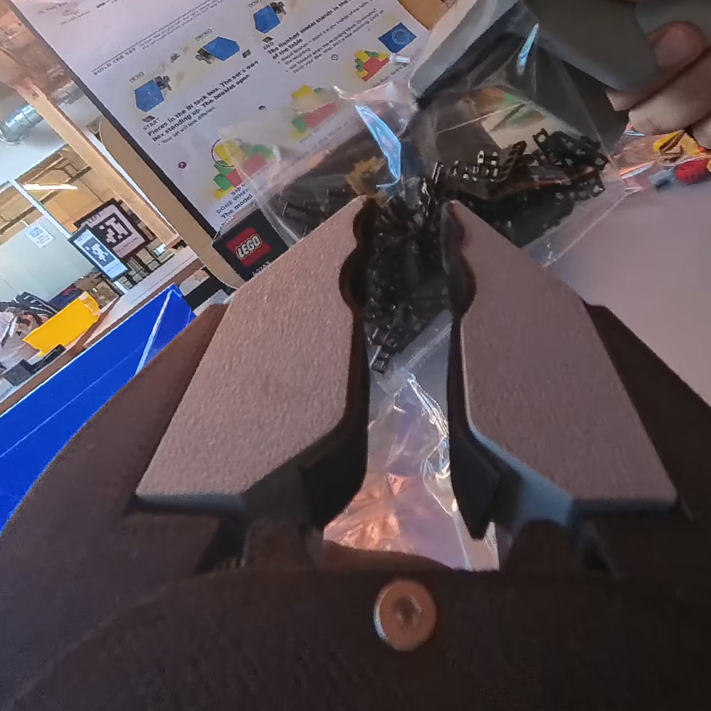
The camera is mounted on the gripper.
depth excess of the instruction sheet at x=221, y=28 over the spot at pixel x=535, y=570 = 15.8 inches
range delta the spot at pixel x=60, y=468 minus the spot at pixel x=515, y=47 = -2.6 inches
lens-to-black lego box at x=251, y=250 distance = 12.8 inches
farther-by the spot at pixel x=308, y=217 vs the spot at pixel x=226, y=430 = 3.7 inches
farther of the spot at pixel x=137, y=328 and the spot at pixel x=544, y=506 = the spot at pixel x=137, y=328
